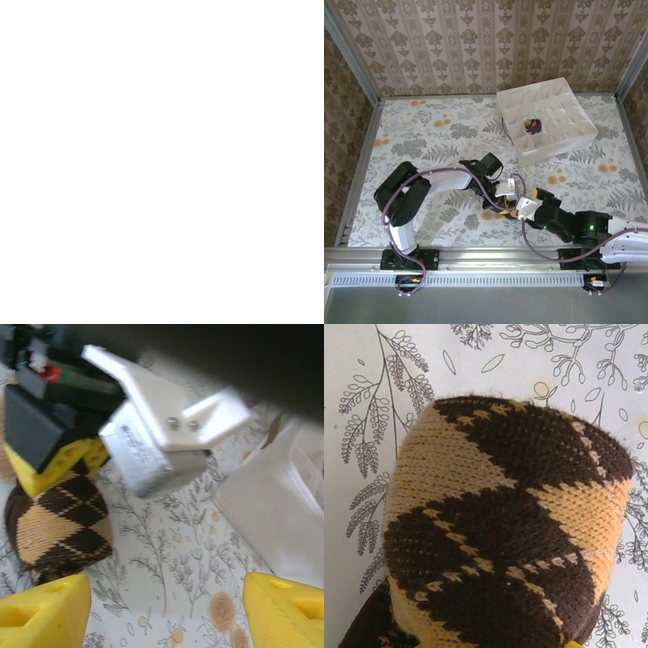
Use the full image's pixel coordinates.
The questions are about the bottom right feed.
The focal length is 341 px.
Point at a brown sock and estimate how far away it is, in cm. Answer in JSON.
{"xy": [505, 548], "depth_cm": 6.6}
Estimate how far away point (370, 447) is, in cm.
11.9
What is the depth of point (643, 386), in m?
0.16
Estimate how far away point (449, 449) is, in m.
0.07
